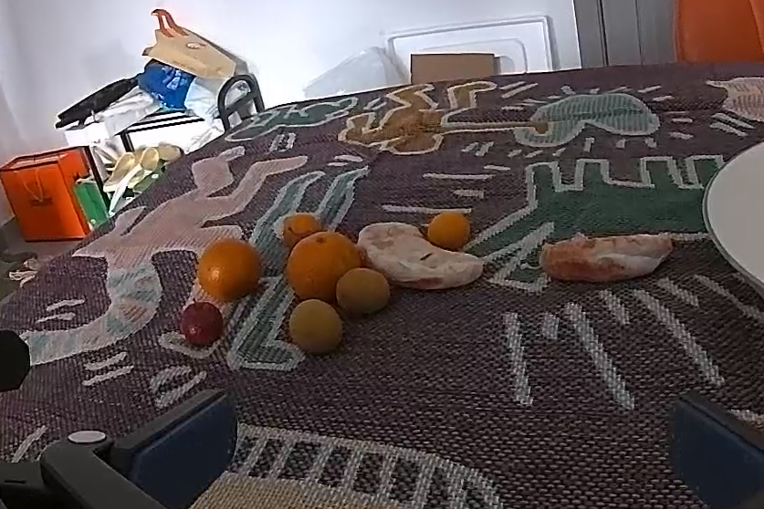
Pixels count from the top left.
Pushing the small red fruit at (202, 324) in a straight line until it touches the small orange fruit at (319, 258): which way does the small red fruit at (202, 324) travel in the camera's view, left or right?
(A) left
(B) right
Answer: (B)
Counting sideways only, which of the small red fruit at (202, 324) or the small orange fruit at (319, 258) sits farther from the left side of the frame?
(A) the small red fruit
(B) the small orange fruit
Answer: (B)
